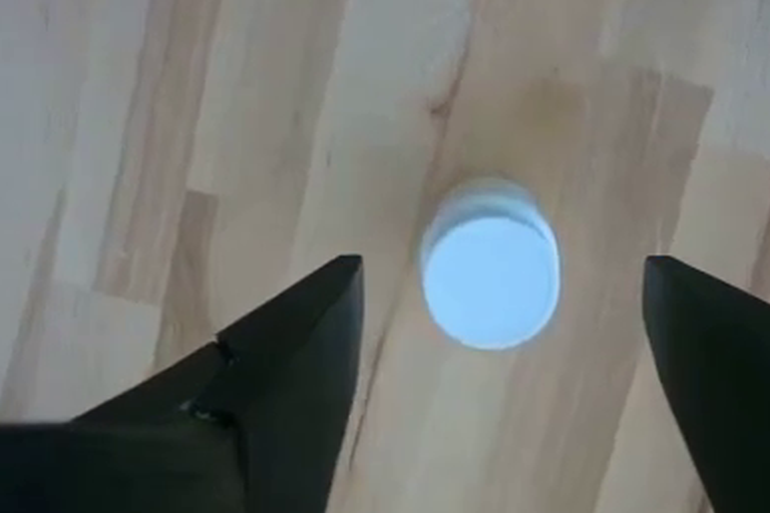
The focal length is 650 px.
L/R offset to the bottle seen at <491, 258> from the tips (centimeters)?
Left 0.2 centimetres.
I need the approach-axis distance from the fingertips to the bottle seen at <491, 258>. (Unit: centimeters)
5.4 centimetres.
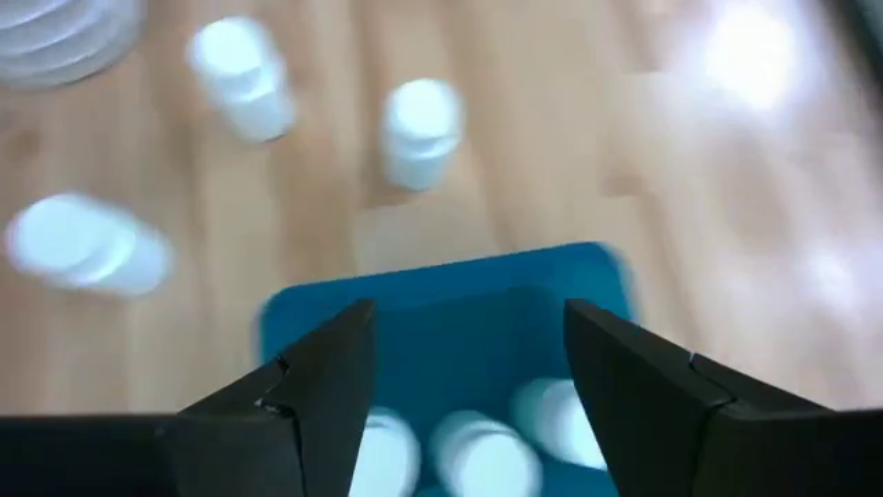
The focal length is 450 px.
L/R offset to the basket seen at <442, 325> from the tips (centimeters)?
Left 0.9 centimetres.
I need the approach-axis distance from the fingertips to the basket seen at <442, 325>. (Unit: centimeters)
14.8 centimetres.
